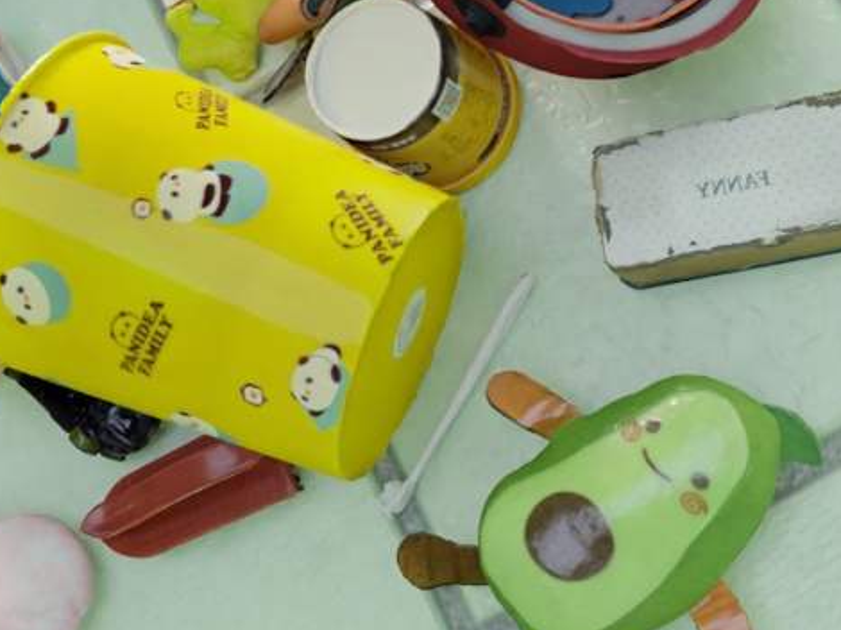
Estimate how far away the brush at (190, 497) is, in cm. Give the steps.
Opposite edges: (85, 535), (267, 457)
Actual span parallel to the image plane ≈ 13.0 cm
Span in pixels = √((267 − 85)² + (535 − 457)²) = 198 px
Focal length ≈ 1640 px
Depth = focal length × actual span ÷ span in pixels = 1640 × 13.0 ÷ 198 = 107.7 cm
